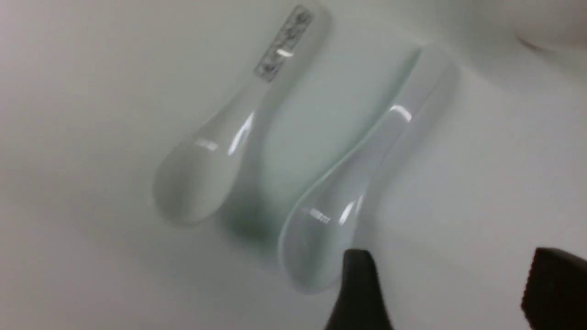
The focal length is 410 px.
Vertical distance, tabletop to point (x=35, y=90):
0.0 inches
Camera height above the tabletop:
9.4 inches
